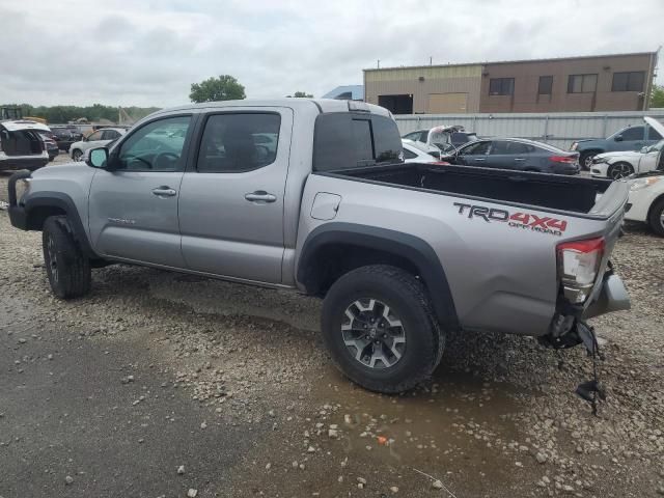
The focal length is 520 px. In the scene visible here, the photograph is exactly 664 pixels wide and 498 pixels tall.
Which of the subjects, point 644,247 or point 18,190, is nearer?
point 18,190

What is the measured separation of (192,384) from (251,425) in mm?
671

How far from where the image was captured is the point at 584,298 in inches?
107

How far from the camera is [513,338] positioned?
4.25 meters

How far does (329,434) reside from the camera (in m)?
2.96

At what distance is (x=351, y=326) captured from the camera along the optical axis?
3.35 metres

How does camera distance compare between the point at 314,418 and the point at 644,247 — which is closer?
the point at 314,418

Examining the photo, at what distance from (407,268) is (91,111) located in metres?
82.8

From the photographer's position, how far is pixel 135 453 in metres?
2.80

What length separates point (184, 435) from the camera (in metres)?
2.96

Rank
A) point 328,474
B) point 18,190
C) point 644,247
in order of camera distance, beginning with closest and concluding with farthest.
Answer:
point 328,474
point 18,190
point 644,247

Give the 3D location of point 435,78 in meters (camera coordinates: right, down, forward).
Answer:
(9.03, -14.93, 45.34)

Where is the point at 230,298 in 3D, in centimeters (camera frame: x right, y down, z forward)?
(-100, 48, 510)

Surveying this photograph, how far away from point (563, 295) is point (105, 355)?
3.23 metres

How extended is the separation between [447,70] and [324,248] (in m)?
45.5

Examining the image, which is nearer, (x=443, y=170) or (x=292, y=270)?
(x=292, y=270)

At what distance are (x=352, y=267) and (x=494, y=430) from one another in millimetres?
1395

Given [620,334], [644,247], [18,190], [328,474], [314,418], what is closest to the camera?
[328,474]

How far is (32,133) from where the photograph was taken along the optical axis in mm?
14062

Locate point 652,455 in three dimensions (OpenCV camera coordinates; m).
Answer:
(1.71, 1.11, 2.77)

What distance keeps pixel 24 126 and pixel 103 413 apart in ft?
44.9

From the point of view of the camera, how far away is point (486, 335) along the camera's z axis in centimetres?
429

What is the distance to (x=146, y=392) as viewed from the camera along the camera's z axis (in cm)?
340
